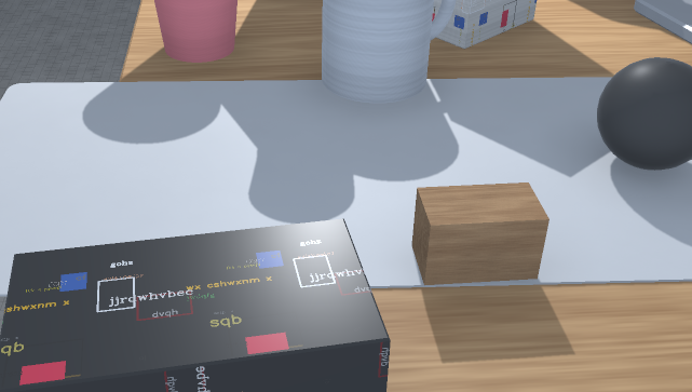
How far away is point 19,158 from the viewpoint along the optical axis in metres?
0.48

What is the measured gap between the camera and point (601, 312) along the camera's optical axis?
388 millimetres

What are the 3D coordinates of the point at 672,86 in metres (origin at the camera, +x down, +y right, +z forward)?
(-0.059, 0.175, 0.449)

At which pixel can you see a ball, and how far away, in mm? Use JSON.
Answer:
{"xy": [656, 113], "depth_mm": 449}

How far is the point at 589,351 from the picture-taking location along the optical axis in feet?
1.20

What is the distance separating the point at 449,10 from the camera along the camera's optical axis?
1.936 feet

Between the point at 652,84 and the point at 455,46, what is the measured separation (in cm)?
20.4

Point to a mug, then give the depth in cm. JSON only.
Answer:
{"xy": [381, 19], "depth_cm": 51.6}

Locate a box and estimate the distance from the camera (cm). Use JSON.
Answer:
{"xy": [194, 339], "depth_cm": 26.8}

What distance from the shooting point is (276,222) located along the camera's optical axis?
1.427ft

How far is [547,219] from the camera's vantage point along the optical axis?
384mm

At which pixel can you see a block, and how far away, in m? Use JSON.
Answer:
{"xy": [478, 233], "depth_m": 0.384}

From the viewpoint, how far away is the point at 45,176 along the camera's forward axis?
1.525 ft

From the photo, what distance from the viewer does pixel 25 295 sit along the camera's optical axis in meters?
0.28

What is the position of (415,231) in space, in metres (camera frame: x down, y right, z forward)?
(0.018, 0.034, 0.412)
